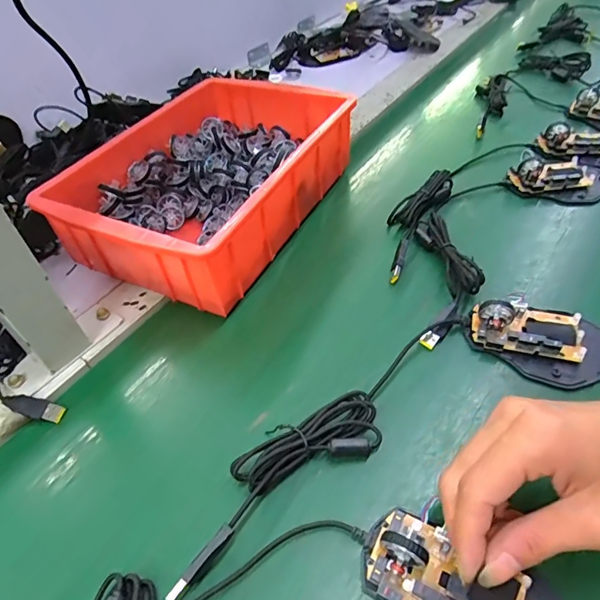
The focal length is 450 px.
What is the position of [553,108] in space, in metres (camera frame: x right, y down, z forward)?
(0.341, -0.258, 0.612)

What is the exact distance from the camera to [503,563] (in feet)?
0.73

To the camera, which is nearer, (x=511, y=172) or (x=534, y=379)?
(x=534, y=379)

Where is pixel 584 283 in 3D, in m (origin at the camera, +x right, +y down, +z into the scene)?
(0.252, -0.015, 0.404)

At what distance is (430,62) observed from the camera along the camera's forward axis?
2.522ft

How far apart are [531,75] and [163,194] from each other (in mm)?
571

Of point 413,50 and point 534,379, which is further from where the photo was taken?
point 413,50

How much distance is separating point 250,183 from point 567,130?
1.236 ft

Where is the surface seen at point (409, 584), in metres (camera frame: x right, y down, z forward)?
(0.060, 0.155, 0.247)

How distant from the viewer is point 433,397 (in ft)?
1.08

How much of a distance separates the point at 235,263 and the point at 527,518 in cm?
26.4

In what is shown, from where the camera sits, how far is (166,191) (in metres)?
0.50

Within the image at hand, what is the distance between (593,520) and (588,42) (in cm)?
84.4

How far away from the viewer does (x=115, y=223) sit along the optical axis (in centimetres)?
36.5

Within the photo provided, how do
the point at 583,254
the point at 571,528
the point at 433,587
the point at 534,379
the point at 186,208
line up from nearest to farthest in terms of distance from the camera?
the point at 571,528
the point at 433,587
the point at 534,379
the point at 583,254
the point at 186,208

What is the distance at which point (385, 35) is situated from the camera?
837 mm

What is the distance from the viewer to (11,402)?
1.130 feet

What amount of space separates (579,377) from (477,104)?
454 mm

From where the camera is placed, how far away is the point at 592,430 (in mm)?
210

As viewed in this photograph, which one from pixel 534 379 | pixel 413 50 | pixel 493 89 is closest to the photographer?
pixel 534 379

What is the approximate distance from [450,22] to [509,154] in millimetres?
475

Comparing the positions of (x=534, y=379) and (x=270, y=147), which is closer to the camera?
(x=534, y=379)

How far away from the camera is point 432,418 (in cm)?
32.0
